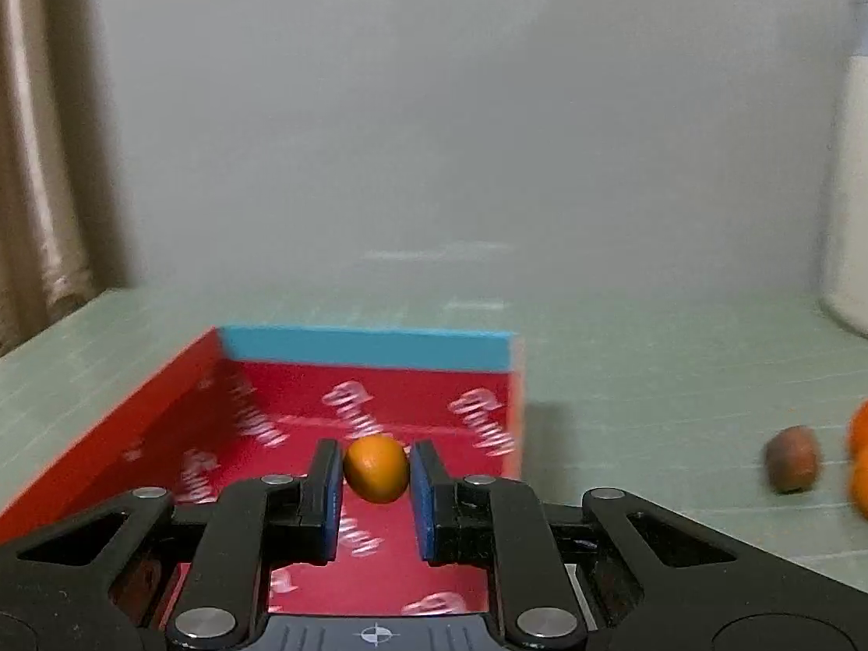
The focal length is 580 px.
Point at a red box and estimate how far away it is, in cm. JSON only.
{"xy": [245, 403], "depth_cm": 33.1}
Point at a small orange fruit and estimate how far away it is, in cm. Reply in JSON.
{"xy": [375, 463], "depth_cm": 13.3}
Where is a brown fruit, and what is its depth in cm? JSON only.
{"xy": [790, 456], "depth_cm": 20.6}
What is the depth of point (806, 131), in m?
0.384
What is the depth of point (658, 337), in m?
0.378
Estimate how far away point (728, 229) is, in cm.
44.1
